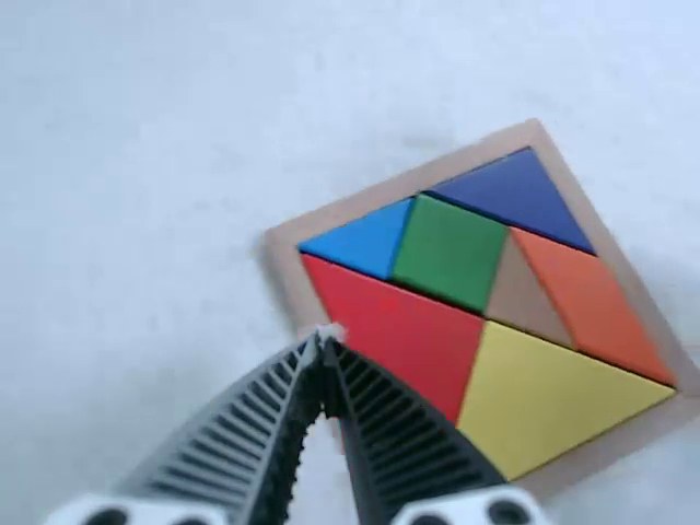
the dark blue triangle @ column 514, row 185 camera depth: 7 inches
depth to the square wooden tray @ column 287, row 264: 7 inches
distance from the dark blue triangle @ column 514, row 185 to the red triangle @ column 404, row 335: 3 inches
